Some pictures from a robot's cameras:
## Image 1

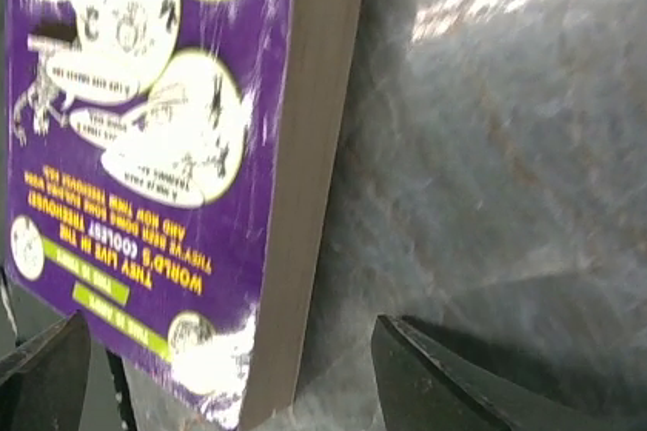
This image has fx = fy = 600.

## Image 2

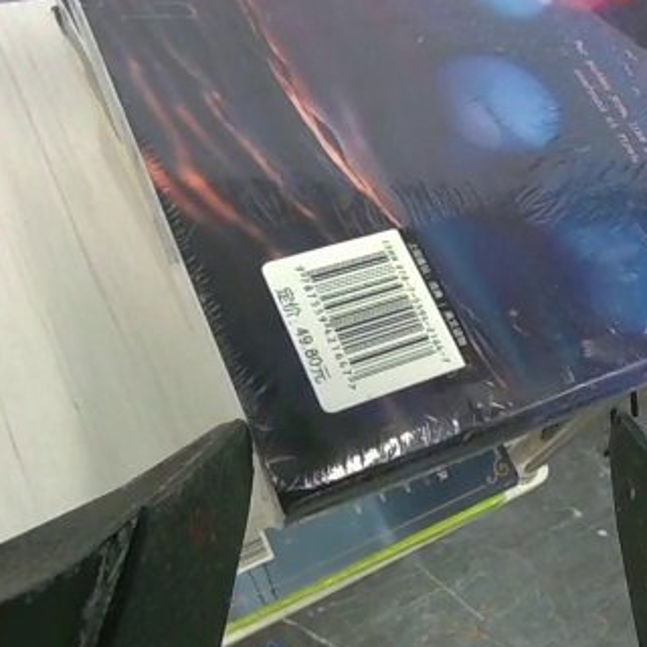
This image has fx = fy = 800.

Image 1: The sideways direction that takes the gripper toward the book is left.
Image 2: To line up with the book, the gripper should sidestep right.
